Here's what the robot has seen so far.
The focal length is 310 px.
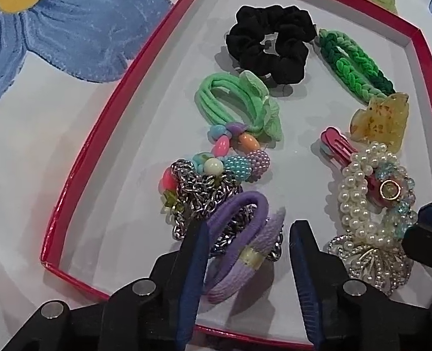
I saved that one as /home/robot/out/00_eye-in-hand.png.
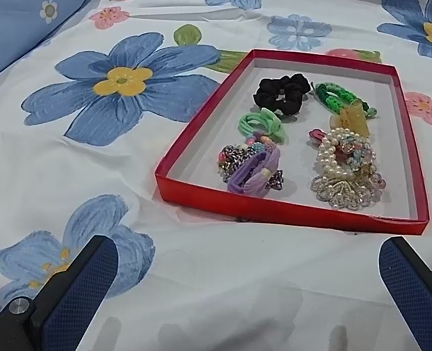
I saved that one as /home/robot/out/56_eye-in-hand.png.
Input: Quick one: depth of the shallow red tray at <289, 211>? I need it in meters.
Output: approx. 0.211 m
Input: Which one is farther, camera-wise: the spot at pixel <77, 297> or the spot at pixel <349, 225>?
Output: the spot at pixel <349, 225>
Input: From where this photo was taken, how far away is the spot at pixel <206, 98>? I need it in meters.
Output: approx. 0.366 m
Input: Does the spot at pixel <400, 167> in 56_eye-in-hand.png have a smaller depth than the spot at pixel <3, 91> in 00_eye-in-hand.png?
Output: no
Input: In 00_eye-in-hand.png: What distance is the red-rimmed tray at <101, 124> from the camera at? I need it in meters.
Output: approx. 0.131 m
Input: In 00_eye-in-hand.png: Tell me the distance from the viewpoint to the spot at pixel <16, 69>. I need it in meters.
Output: approx. 0.144 m
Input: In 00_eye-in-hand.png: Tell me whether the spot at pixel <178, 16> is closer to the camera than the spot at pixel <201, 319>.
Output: no
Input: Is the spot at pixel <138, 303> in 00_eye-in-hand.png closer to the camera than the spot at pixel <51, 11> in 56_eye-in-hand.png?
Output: yes
